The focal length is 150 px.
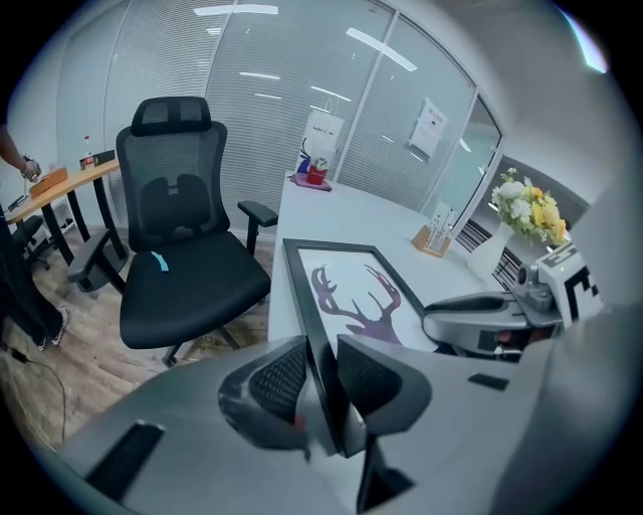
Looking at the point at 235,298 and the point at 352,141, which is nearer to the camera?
the point at 235,298

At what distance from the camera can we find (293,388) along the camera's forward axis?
85mm

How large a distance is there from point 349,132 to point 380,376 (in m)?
1.35

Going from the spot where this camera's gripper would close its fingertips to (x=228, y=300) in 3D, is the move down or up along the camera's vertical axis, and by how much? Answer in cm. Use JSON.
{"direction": "down", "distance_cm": 7.2}

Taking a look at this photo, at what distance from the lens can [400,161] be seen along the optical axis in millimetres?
1126

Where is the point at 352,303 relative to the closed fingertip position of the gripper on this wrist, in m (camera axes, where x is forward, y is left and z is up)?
(0.036, -0.023, 0.009)

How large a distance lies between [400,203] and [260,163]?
4.459 ft

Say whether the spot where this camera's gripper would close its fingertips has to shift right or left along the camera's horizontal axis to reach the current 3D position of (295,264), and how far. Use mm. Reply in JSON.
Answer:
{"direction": "left", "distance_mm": 35}

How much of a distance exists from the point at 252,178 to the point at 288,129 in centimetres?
46.8

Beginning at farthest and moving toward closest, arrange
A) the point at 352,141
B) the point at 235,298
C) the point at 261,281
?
the point at 352,141 > the point at 261,281 > the point at 235,298

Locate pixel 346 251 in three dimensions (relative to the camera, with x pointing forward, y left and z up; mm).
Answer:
(215, -36, 10)

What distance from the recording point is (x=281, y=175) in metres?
1.10

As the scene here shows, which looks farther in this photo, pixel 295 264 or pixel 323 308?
pixel 295 264

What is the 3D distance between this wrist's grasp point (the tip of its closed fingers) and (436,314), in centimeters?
11.3

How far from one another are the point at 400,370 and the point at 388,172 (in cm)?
150.9

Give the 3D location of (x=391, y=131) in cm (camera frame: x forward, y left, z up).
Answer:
(94.8, -57.3, 104.3)

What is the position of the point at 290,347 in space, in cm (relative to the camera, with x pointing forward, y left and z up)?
(9.0, 2.0, -5.9)

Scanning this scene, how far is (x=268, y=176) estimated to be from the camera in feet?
3.56

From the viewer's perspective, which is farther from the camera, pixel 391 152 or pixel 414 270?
pixel 391 152

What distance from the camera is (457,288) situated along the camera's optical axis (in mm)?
260

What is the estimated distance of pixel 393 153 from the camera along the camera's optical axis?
107.3cm

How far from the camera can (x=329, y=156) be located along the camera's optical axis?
17.54 inches

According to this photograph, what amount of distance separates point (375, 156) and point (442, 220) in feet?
3.53

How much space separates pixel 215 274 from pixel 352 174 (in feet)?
3.98

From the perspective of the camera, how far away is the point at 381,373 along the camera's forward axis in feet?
0.20

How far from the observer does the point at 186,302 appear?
1.139 feet

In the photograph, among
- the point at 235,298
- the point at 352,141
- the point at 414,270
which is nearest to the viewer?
the point at 414,270
